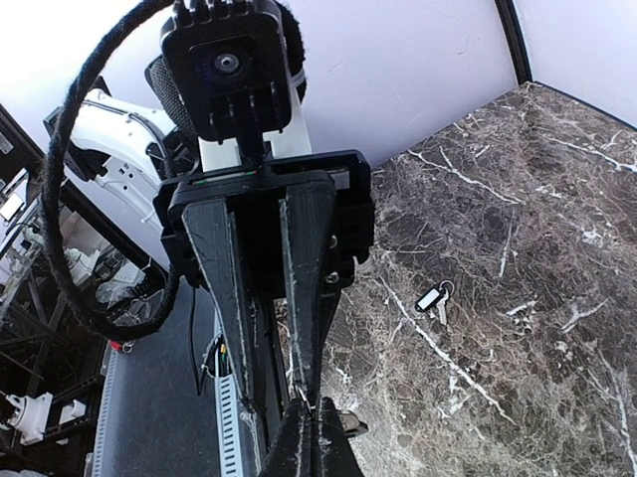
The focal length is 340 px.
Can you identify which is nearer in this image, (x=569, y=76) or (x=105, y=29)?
(x=105, y=29)

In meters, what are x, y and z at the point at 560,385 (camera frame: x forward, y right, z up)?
(0.263, 0.259, -0.150)

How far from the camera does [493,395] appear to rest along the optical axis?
0.300m

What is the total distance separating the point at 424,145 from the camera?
64.7cm

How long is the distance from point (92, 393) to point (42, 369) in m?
2.748

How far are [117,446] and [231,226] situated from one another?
2.145 ft

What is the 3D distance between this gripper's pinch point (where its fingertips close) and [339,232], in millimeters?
90

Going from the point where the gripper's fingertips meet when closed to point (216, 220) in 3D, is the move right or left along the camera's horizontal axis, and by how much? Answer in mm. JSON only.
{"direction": "left", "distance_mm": 36}

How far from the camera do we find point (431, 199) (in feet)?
1.773

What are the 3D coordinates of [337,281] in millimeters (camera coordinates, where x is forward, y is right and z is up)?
(169, 14, -21)

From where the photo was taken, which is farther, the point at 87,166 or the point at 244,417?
the point at 244,417

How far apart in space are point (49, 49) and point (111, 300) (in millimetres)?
700

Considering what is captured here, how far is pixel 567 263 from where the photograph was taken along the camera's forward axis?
0.339 m

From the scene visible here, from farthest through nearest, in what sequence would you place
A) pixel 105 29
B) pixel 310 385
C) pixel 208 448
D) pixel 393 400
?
pixel 105 29 > pixel 208 448 > pixel 393 400 > pixel 310 385

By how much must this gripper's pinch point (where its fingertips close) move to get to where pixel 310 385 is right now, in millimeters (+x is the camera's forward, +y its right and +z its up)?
(4, 0, 8)

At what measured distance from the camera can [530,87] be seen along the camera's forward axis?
0.587 meters

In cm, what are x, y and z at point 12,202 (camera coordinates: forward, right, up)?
(232.9, -276.5, 34.7)

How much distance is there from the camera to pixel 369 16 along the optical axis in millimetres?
545

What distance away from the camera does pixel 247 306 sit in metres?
0.111

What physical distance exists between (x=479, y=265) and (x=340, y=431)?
0.406 m

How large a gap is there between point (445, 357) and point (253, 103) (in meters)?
0.359

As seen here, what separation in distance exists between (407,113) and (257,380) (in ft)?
2.281

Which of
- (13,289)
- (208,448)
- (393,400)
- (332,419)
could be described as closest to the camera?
(332,419)

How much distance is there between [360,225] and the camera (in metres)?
0.162

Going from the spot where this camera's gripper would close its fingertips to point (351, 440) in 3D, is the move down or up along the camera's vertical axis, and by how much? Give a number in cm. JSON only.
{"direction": "down", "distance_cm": 18.1}

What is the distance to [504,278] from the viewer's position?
1.250 ft

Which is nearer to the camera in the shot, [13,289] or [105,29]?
[105,29]
